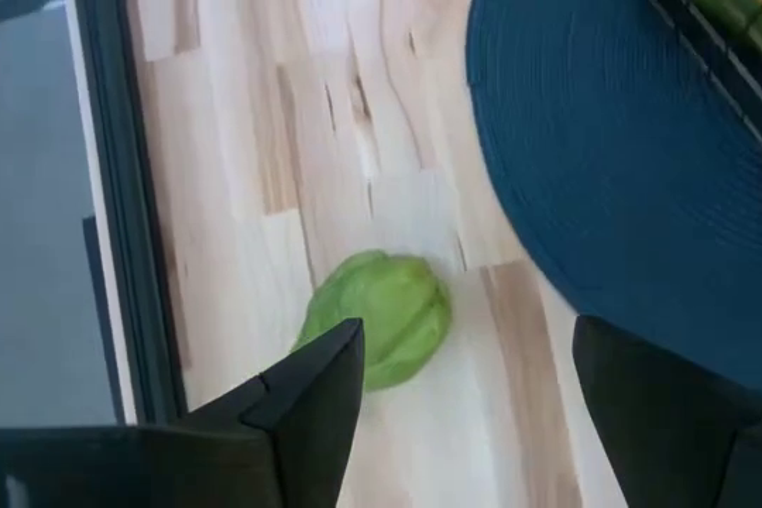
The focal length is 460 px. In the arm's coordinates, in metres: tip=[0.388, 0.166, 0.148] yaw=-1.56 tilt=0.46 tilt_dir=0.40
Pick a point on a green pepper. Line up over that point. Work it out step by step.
Green pepper: pixel (380, 318)
Going straight down, the gripper lands at: (494, 312)
Error right in the picture: about -0.050 m
Error up in the picture: about -0.001 m
Picture right, in the arm's axes = (cos(yaw), sin(yaw)) = (cos(-1.56), sin(-1.56)) = (0.011, -1.000)
Picture up, in the arm's axes = (-sin(yaw), cos(yaw)) = (1.000, 0.011)
Move = error right * picture right + error up * picture up = -0.050 * (0.011, -1.000) + (-0.001) * (1.000, 0.011) = (-0.002, 0.050) m
Goal = tip + move = (0.388, 0.166) + (-0.002, 0.050) = (0.386, 0.216) m
Distance to move = sqrt((-0.002)^2 + 0.050^2) = 0.050 m
Lined up before the move (within 0.02 m)? 0.050 >= 0.02, so no
